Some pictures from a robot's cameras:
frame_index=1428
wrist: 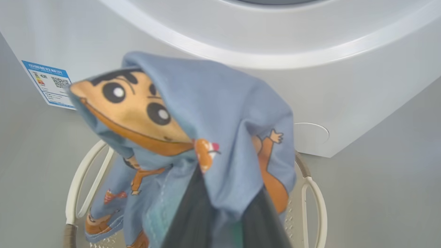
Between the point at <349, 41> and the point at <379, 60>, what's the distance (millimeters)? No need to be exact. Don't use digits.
forty-nine millimetres
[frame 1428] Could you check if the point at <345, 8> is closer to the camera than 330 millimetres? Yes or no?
yes
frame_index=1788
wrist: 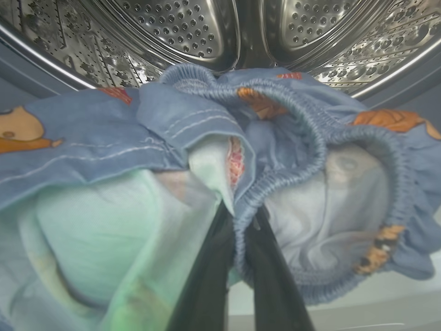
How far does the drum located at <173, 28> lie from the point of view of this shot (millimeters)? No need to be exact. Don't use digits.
three hundred seventy-one millimetres
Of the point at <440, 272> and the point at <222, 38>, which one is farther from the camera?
the point at <222, 38>
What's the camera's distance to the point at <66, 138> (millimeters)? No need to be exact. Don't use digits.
ninety-five millimetres
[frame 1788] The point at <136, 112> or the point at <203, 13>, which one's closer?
the point at <136, 112>
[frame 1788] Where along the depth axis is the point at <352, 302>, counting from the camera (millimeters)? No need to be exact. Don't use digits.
one hundred forty-three millimetres
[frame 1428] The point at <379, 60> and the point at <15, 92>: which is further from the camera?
the point at <15, 92>
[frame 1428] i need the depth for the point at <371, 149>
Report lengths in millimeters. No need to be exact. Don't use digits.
five hundred seventy-two millimetres
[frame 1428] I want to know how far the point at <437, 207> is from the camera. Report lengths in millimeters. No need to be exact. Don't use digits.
five hundred twenty-seven millimetres
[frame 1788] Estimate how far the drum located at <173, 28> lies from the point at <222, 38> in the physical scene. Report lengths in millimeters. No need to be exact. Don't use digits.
eighty-one millimetres
